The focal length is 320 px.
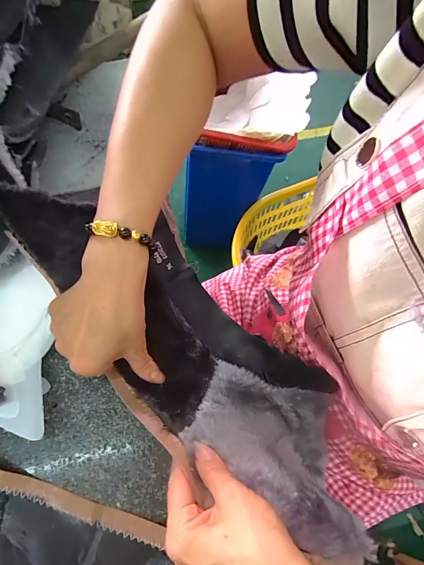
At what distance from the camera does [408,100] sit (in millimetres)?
211

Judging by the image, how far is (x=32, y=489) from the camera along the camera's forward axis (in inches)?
9.31

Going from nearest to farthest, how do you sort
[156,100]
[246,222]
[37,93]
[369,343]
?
[369,343] < [156,100] < [37,93] < [246,222]

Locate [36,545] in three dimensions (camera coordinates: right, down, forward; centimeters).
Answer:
(-14.4, 21.6, 21.2)

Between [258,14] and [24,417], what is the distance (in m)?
0.341

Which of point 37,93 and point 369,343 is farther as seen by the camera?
point 37,93

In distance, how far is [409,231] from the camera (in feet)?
0.657

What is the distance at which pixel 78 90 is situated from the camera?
46.7cm

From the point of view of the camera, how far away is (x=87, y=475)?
10.01 inches

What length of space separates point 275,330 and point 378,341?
7.23 inches

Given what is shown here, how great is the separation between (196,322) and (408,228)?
0.187 m

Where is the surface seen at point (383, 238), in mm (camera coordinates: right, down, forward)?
(96, -21, 209)

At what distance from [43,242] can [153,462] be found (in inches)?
8.58

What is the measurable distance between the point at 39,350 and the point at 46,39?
376 mm

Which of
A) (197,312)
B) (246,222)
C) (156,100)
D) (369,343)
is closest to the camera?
(369,343)

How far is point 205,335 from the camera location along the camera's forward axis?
320 millimetres

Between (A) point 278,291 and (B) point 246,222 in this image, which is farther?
(B) point 246,222

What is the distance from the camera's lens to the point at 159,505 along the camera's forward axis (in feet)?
0.830

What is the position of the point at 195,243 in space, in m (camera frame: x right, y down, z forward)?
(-0.067, -0.116, 1.148)

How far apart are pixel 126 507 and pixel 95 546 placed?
0.128 ft

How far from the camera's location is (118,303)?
23.6 centimetres

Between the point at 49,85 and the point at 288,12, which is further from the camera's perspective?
the point at 49,85

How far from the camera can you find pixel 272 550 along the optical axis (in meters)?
0.165
